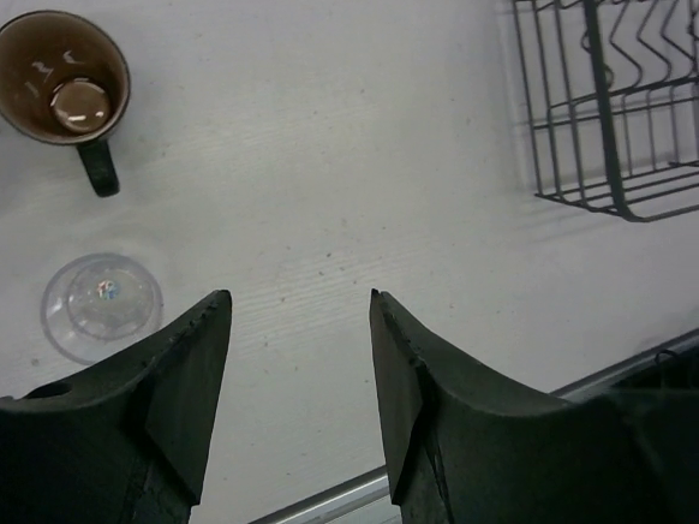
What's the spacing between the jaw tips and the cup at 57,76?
about 25.1 centimeters

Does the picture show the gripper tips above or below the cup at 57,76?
below

